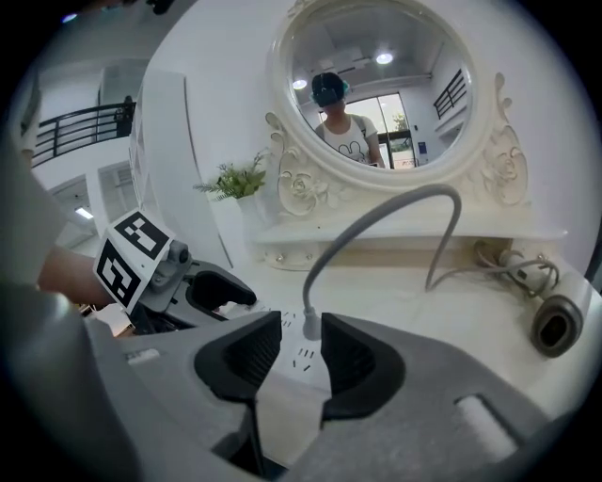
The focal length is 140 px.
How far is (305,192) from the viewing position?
13.84 inches

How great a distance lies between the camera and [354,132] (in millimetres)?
275

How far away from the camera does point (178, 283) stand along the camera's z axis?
0.437 feet

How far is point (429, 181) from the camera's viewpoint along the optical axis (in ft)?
0.72

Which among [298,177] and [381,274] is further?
[298,177]

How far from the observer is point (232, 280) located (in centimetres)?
19.9

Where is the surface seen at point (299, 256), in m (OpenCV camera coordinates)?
(-0.007, 0.033, 0.312)

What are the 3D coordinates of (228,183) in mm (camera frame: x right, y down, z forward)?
(-212, -167, 360)

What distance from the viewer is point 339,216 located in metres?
0.35

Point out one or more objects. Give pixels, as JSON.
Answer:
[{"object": "plug", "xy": [309, 327]}, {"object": "ornate oval mirror", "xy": [376, 86]}]

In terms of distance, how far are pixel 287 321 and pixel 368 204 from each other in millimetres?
293

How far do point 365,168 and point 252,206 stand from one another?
0.32 m

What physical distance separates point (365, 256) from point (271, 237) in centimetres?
22.8

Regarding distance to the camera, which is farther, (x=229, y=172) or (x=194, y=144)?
(x=194, y=144)

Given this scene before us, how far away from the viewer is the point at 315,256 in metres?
0.30

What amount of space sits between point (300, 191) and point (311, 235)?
5.71 inches

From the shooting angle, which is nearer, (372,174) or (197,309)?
(197,309)

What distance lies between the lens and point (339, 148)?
0.30 meters
